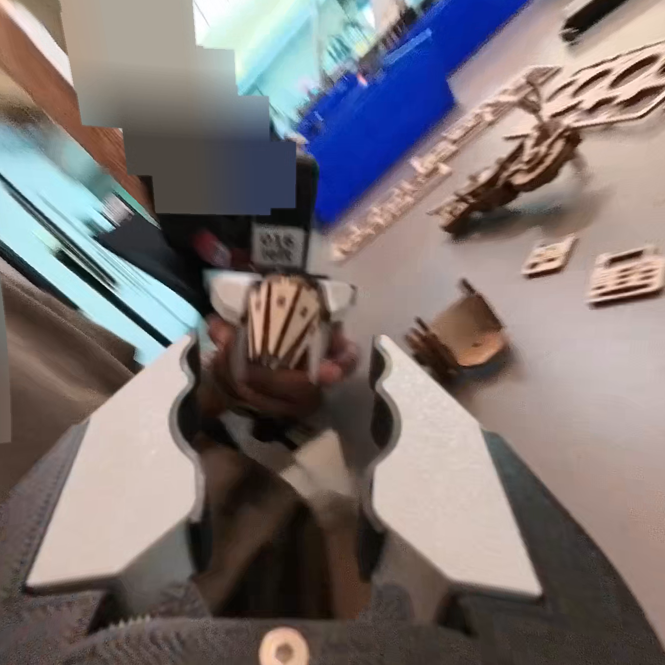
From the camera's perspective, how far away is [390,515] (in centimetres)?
7.0

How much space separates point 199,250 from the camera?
0.331 metres

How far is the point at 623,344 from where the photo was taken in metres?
0.195

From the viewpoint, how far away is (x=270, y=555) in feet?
0.838

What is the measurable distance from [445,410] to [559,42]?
637 mm

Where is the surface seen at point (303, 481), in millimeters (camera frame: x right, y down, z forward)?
(-23, 111, 291)

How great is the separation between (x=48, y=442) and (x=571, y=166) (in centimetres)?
41.1

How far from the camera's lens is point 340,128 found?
2.177 feet

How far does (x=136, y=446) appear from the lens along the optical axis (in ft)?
0.259

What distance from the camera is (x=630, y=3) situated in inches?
19.47

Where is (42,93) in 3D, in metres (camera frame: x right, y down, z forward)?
(-1.212, -0.977, 1.682)

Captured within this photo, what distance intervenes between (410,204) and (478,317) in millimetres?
301

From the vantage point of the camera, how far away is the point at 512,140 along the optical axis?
445mm

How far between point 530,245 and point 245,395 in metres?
0.215

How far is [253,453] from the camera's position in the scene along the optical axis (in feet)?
1.125

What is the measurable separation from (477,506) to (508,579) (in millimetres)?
13

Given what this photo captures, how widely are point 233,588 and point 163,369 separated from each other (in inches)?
7.62

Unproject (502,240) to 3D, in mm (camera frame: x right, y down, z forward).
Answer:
(120, -63, 323)
